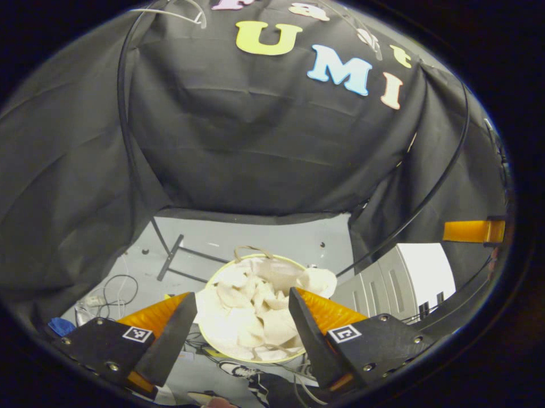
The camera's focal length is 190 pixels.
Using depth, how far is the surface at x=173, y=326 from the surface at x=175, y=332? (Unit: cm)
0.7cm.
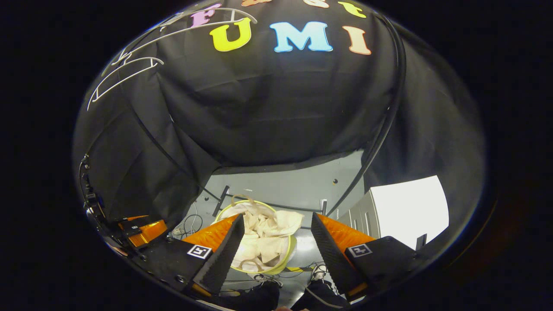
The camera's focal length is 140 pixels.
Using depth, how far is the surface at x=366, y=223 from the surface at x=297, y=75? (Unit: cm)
90.7cm.
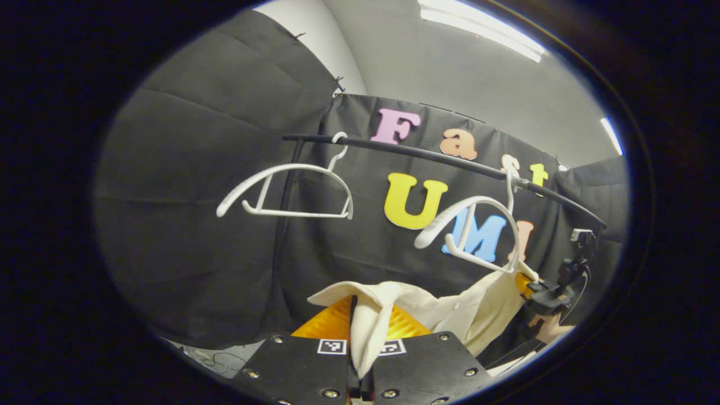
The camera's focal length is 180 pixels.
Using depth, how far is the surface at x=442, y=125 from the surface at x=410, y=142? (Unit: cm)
23.8cm.
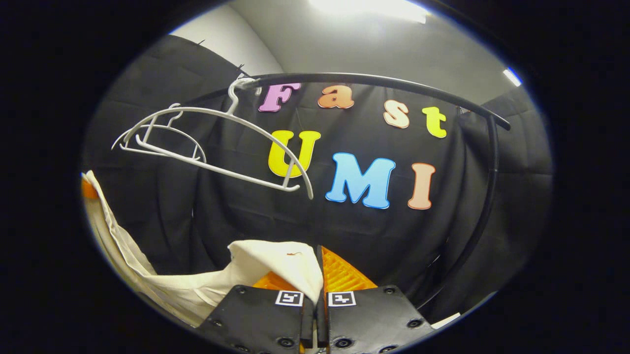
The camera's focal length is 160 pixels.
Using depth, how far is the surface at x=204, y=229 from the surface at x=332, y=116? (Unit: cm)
117.8cm.
